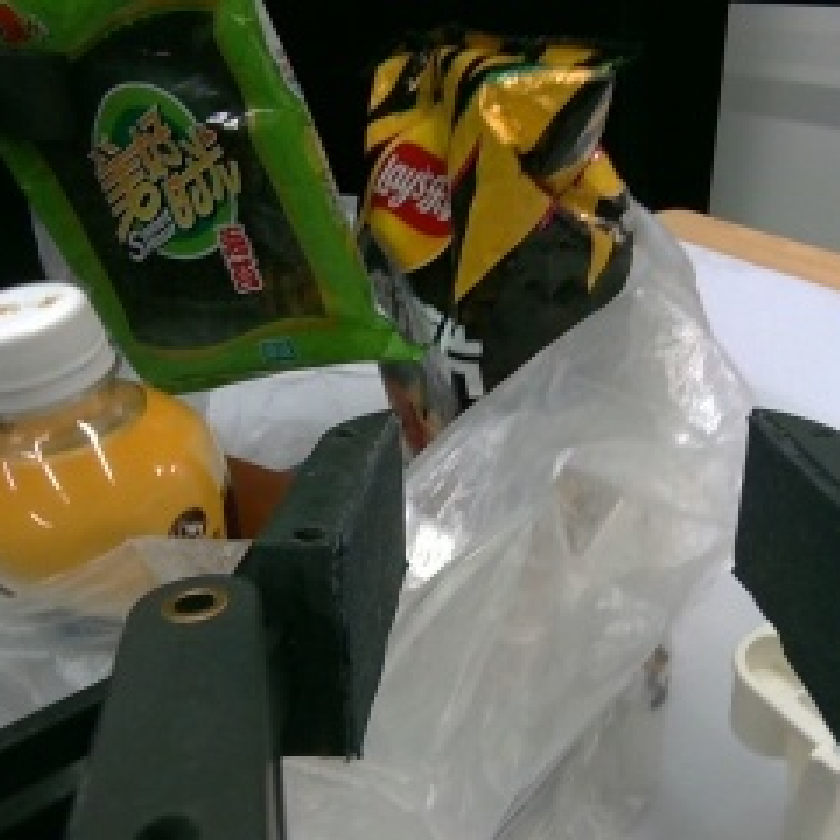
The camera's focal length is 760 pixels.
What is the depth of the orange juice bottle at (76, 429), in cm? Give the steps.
True span ≈ 6.1 cm
Edges: (39, 284), (108, 552)
Apparent span = √((108 - 39)² + (552 - 284)²) = 277 px
Distance = focal length · true span / apparent span = 760 · 6.1 / 277 = 16.7 cm
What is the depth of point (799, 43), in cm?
142.9
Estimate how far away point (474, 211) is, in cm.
19.8
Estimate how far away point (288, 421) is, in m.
0.41
